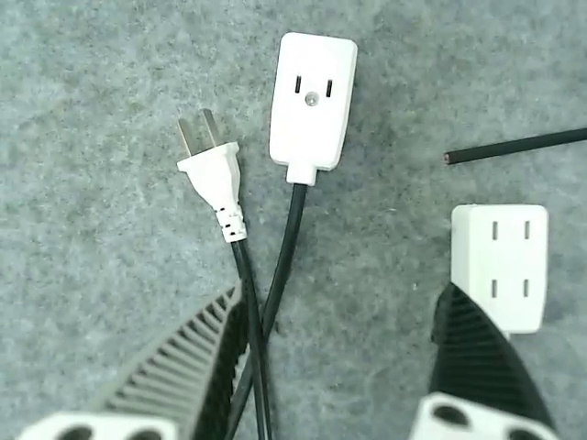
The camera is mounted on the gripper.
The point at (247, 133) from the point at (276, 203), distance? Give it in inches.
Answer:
approximately 1.2 in
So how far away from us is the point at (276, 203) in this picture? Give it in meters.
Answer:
approximately 0.163 m
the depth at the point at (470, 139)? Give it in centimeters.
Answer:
approximately 16.7 cm
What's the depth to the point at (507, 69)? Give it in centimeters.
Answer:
approximately 16.9 cm
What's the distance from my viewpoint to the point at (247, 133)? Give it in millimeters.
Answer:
approximately 164 mm
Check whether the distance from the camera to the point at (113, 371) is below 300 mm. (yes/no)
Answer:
yes
